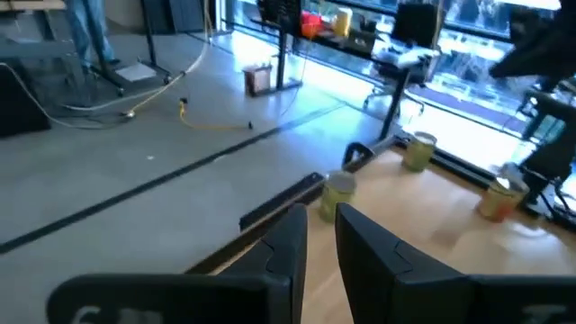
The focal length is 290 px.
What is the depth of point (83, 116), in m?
2.40
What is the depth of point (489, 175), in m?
0.83
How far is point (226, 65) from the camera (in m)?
3.75
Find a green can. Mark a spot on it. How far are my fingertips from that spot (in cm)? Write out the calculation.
Where the fingertips would meet: at (317, 216), depth ~ 11.0 cm
Green can: at (423, 143), depth ~ 78.3 cm
Ahead = object depth - fingertip depth = 78.3 - 11.0 = 67.3 cm
Right of the fingertips ~ 34.8 cm
Down from the fingertips ~ -7.7 cm
Total distance = sqrt(ahead**2 + right**2 + down**2) = sqrt(67.3**2 + 34.8**2 + (-7.7)**2) = 76.2 cm
